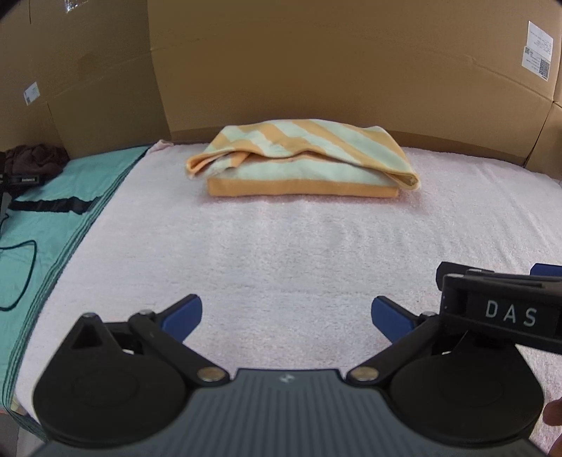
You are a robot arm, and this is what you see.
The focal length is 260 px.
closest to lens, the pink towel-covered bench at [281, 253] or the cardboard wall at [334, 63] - the pink towel-covered bench
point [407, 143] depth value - 36.6 centimeters
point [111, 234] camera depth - 24.6 centimeters
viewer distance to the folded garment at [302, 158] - 26.9 centimeters
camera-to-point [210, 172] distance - 26.0 centimeters
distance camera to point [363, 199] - 27.5 centimeters
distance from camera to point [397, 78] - 29.7 centimeters
